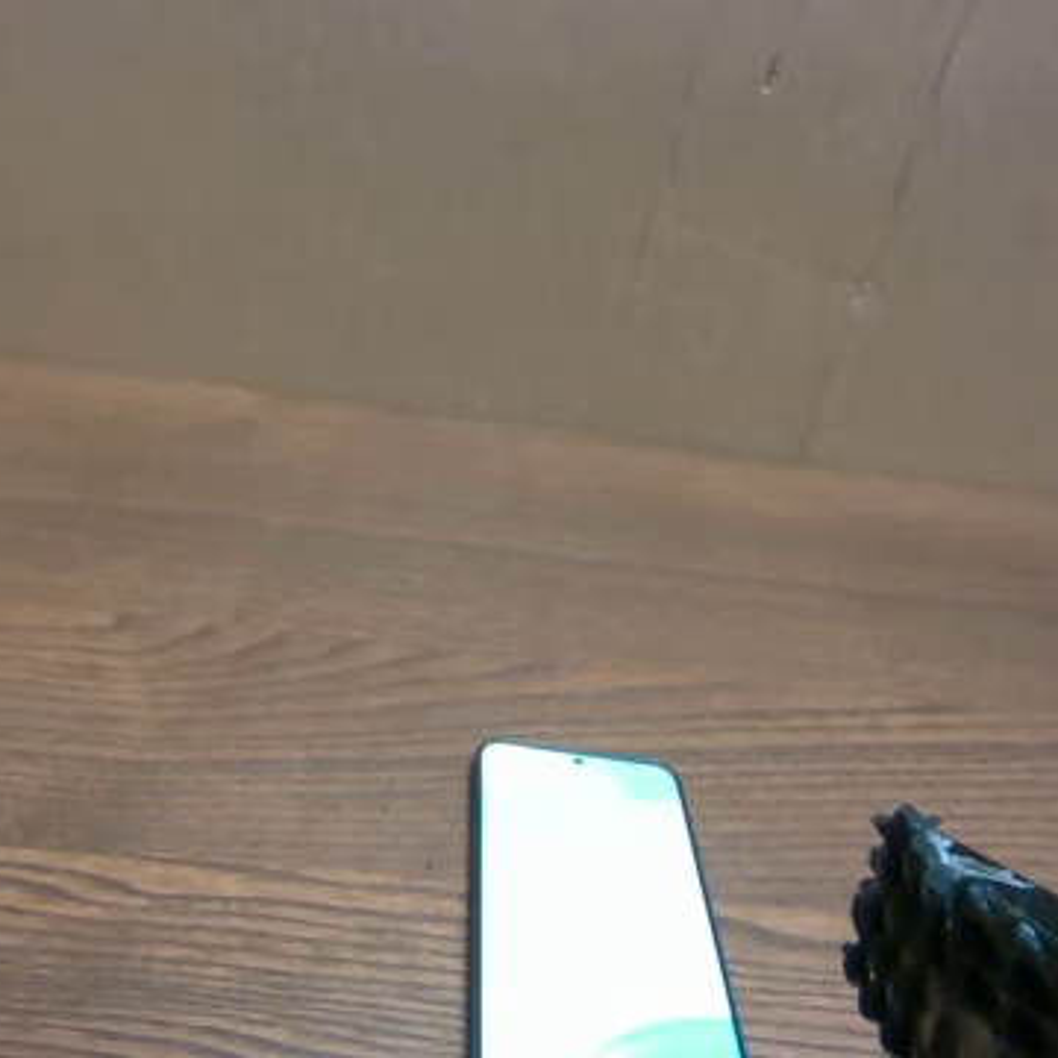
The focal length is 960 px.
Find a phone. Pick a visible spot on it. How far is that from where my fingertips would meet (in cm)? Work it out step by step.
Where the fingertips would meet: at (417, 868), depth ≈ 9.5 cm
Phone: at (595, 953), depth ≈ 28.1 cm
Forward = object depth - fingertip depth = 28.1 - 9.5 = 18.6 cm
Right of the fingertips ≈ 5.1 cm
Down from the fingertips ≈ 9.1 cm
Distance = sqrt(forward^2 + right^2 + down^2) = sqrt(18.6^2 + 5.1^2 + 9.1^2) = 21.3 cm
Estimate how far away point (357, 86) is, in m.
0.535
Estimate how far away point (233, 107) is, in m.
0.538
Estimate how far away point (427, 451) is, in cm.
57.6
